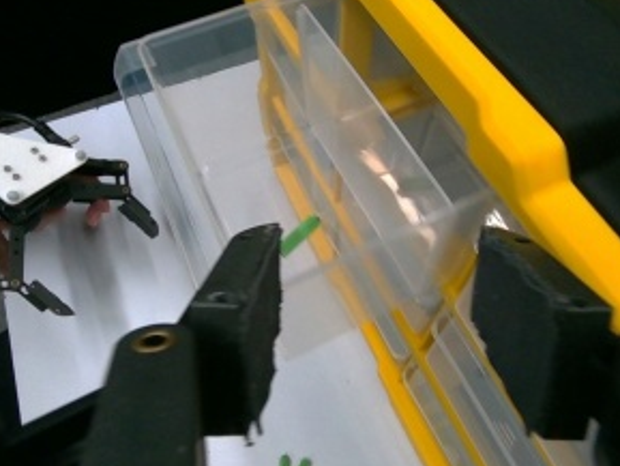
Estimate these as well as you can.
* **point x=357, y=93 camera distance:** 174 mm
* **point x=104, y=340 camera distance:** 428 mm
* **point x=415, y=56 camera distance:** 153 mm
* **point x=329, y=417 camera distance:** 387 mm
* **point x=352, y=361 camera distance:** 409 mm
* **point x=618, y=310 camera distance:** 110 mm
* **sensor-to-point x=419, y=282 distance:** 185 mm
